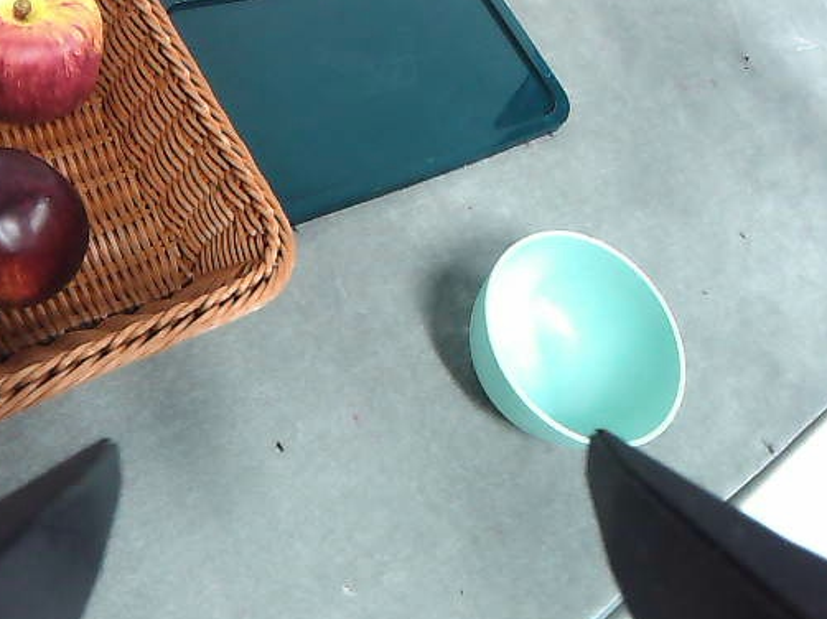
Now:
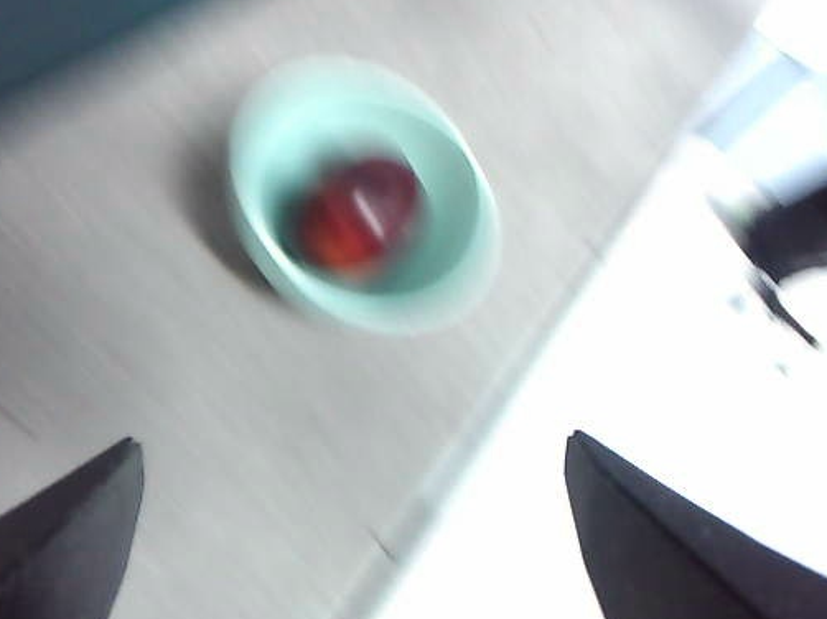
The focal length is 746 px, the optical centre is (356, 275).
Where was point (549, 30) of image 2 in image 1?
[756, 238]
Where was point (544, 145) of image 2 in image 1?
[738, 337]
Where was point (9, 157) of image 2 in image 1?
[311, 249]
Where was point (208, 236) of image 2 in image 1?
[440, 343]
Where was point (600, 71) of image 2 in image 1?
[800, 283]
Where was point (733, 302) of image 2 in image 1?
out of view
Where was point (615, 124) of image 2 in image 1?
[809, 333]
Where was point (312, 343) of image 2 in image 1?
[507, 454]
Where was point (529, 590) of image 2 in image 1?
out of view
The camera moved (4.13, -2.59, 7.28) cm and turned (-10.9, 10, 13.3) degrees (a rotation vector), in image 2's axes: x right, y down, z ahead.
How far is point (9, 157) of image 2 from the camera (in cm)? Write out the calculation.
Match in image 1: (311, 249)
Lens distortion: small
With the camera's turn undone = (311, 249) rotated by (10.9, -10, -13.3) degrees = (154, 130)
Shift in x = 154 − 9 = 145 px
Pixels from centre = 154 − 356 = -202 px
Depth = (focal length × move right − pixels from centre × move ahead) / shift = (746 × 4.13 − (-202) × 7.28) / 145 = (3080.98 − (-1470.56)) / 145 = 4551.54 / 145 = 31.4 cm
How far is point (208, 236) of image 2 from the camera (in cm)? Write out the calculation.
Match in image 1: (440, 343)
Lens distortion: small
With the camera's turn undone = (440, 343) rotated by (10.9, -10, -13.3) degrees = (307, 196)
Shift in x = 307 − 208 = 99 px
Pixels from centre = 307 − 356 = -49 px
Depth = (focal length × move right − pixels from centre × move ahead) / shift = (746 × 4.13 − (-49) × 7.28) / 99 = (3080.98 − (-356.72)) / 99 = 3437.7 / 99 = 34.7 cm
